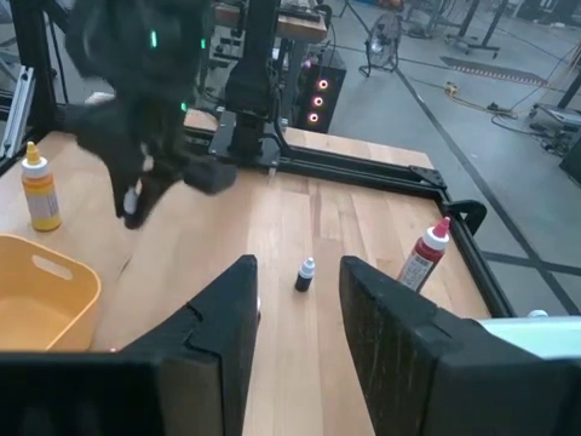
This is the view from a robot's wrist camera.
Lengthwise, the bottle near 36,175 comes in at around 11.5 cm.
The estimated width of the bottle near 36,175 is 3.2 cm.
From the viewpoint of this photo, the bottle near 36,175 is 45.8 cm away.
